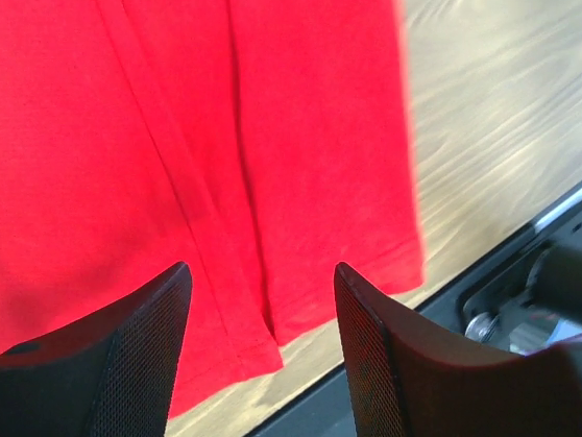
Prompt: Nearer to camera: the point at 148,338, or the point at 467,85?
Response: point at 148,338

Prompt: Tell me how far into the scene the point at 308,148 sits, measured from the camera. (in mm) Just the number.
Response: 226

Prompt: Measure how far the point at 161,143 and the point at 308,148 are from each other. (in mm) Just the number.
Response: 81

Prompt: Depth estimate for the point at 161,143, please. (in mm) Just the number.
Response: 183

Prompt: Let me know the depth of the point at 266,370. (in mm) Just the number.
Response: 243

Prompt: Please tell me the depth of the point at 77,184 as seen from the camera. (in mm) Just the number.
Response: 172

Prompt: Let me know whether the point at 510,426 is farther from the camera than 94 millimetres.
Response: no

